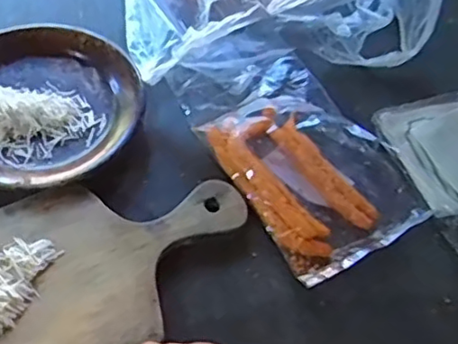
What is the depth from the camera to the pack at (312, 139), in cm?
55.2
